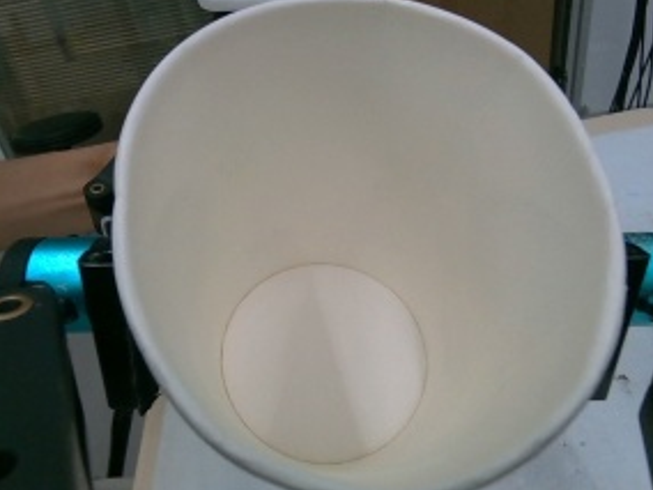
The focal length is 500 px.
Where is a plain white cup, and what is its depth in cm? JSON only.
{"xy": [366, 235], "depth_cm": 14.9}
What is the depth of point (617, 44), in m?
1.961
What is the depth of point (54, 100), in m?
1.967
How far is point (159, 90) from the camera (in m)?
0.082
